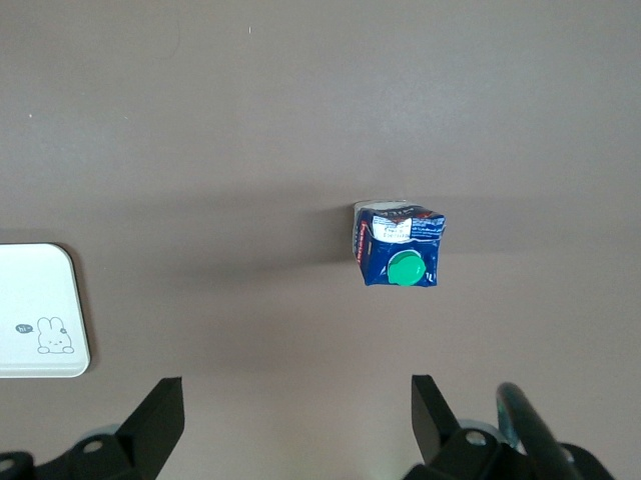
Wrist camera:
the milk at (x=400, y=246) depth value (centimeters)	34.3
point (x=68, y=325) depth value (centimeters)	59.5
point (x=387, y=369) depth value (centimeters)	59.5
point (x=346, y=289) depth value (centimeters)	56.8
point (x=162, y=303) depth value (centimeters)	58.7
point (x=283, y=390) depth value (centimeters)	61.3
